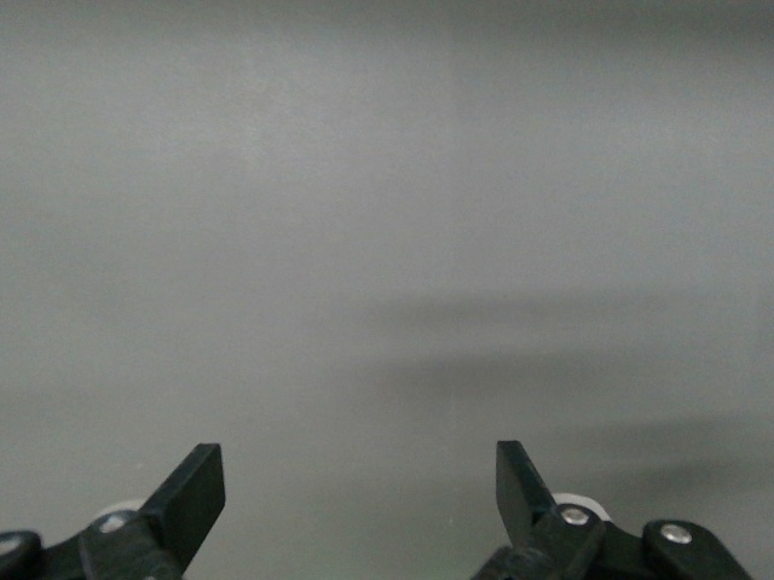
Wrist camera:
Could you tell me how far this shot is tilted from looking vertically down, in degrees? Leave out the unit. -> 11
